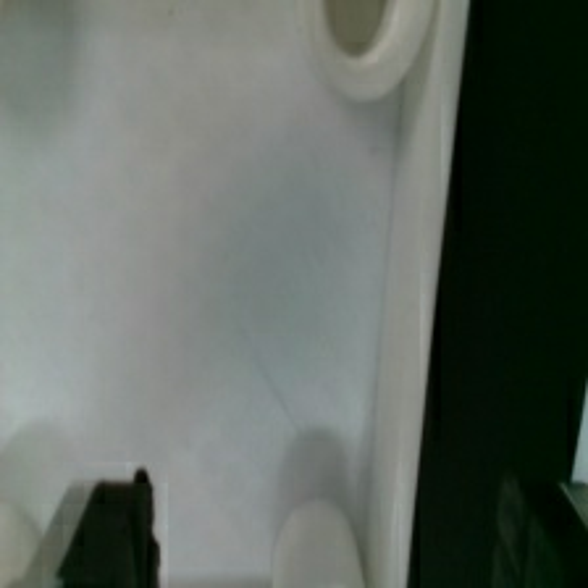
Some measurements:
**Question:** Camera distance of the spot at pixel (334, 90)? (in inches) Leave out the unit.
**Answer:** 5.2

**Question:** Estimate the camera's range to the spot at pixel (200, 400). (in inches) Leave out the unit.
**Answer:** 5.7

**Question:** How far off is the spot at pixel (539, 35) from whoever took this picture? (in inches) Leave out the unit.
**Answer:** 5.3

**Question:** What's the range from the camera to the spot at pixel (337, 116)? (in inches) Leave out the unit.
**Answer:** 5.2

